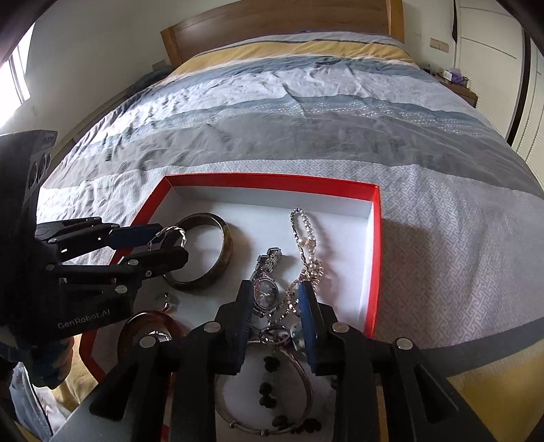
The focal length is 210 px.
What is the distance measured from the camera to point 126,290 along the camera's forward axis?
88 mm

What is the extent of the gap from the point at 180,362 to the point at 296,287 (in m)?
0.096

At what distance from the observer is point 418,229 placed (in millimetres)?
149

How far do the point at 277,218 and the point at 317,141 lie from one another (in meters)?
0.130

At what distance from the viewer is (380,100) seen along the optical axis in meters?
0.345

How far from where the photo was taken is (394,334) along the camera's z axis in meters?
0.109

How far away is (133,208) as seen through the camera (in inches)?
9.53

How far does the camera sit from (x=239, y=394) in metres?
0.106

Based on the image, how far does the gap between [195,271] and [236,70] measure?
0.897m

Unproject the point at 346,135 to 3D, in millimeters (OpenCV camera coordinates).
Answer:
(97, -113, 254)

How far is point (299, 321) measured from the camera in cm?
12.8

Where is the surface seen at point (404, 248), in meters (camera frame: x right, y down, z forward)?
(0.103, 0.020, 0.143)

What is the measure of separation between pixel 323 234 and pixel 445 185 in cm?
15.1

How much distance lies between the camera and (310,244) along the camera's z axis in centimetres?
15.8

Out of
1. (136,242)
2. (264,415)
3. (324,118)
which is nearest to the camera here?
(264,415)

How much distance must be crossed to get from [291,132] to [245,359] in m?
0.271

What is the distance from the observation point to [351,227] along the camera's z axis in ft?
0.539

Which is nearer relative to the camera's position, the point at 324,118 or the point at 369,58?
the point at 324,118

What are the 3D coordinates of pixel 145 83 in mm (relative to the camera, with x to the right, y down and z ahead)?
(-1079, -1192, 1317)

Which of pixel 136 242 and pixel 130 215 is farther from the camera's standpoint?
pixel 130 215

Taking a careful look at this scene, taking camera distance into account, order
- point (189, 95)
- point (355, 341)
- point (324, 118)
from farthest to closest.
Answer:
point (189, 95)
point (324, 118)
point (355, 341)

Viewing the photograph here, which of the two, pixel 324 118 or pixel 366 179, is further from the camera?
pixel 324 118

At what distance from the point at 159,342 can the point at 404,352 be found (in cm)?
9.4
